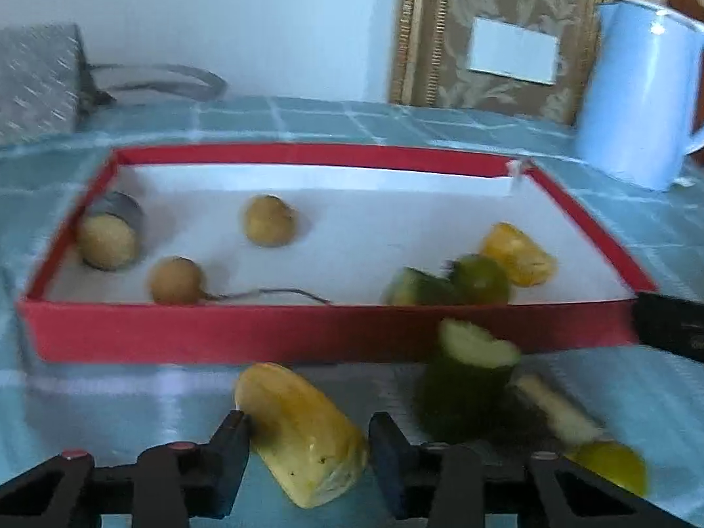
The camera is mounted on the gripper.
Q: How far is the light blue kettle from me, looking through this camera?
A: about 0.471 m
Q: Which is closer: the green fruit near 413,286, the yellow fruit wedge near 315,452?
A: the yellow fruit wedge
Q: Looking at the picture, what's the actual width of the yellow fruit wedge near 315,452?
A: about 0.026 m
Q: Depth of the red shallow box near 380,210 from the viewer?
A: about 0.334 m
